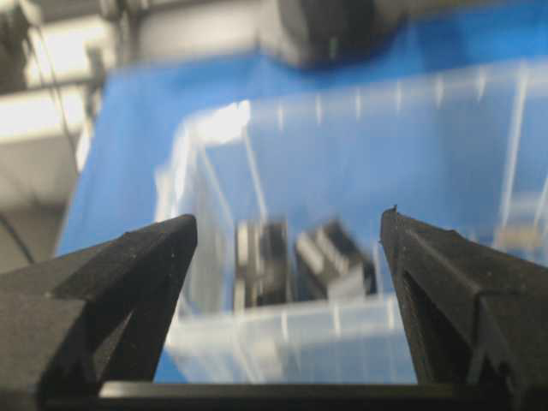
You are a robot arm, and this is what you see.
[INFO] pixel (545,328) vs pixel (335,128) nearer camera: pixel (545,328)
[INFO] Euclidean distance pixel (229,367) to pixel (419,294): 24 cm
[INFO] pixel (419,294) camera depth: 13 cm
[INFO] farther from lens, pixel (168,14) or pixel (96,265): pixel (168,14)
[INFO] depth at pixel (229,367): 35 cm
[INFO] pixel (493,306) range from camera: 9 cm
